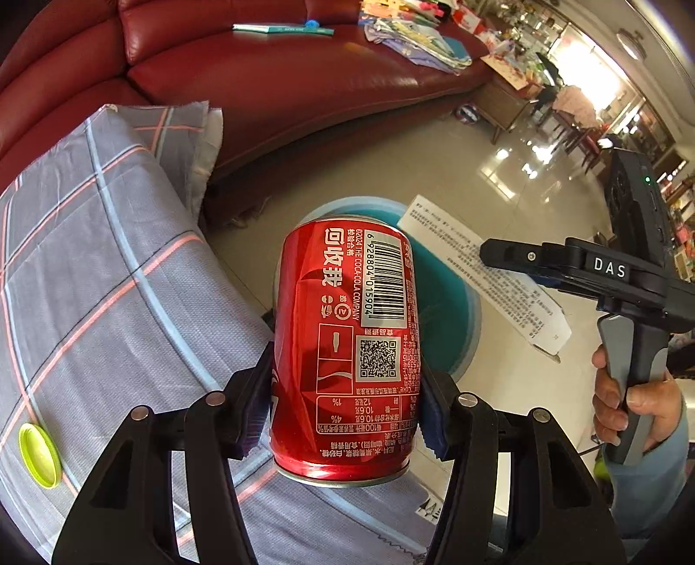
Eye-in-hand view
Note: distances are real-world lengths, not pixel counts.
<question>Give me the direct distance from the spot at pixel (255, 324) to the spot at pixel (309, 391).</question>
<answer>roughly 10.4 cm</answer>
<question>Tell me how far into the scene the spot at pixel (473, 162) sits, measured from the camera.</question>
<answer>roughly 121.1 cm</answer>
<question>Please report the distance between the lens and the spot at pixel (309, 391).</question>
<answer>roughly 7.5 cm</answer>
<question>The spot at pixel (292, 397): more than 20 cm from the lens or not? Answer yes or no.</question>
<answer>no</answer>
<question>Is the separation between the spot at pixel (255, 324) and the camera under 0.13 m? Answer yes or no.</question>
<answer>no</answer>
